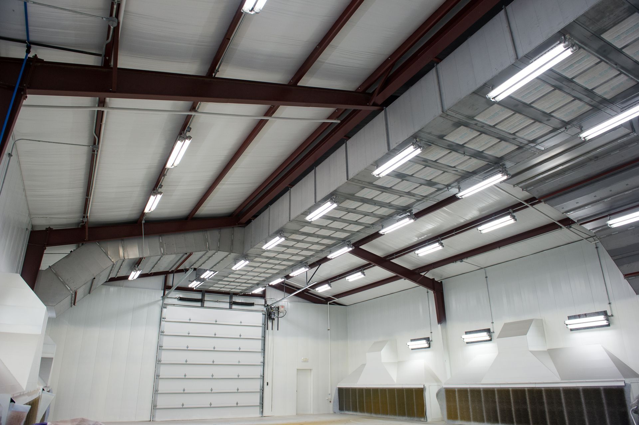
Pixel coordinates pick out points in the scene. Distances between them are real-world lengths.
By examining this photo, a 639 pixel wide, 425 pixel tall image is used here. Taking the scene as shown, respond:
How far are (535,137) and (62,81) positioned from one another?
33.7ft

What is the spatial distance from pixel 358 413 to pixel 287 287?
9.97 metres

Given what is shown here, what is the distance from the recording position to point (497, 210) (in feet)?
55.0

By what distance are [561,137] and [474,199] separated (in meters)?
6.58

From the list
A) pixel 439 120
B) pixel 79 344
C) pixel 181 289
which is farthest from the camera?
pixel 181 289

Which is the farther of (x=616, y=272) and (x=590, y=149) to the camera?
(x=616, y=272)

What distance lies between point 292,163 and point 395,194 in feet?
12.4

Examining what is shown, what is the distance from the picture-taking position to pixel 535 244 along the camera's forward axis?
60.7 ft

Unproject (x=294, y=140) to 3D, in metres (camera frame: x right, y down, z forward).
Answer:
(-0.79, -2.23, 12.52)

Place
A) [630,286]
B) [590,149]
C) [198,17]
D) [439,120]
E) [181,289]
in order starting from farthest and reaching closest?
[181,289]
[630,286]
[590,149]
[439,120]
[198,17]

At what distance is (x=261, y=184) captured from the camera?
1543cm

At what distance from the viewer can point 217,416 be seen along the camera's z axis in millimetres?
25016

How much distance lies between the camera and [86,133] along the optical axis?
9977 mm

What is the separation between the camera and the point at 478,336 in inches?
811

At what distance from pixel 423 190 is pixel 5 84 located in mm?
10388

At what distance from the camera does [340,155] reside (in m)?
12.3

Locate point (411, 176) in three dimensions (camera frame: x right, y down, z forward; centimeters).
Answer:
(263, -102, 1155)

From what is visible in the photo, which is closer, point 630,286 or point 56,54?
point 56,54

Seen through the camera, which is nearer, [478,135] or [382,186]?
[478,135]

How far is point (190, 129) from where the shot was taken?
414 inches

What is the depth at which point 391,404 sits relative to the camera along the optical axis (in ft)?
78.8

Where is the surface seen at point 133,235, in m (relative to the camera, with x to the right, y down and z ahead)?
(-7.61, 0.94, 16.48)

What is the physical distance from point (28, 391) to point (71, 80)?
7343 mm
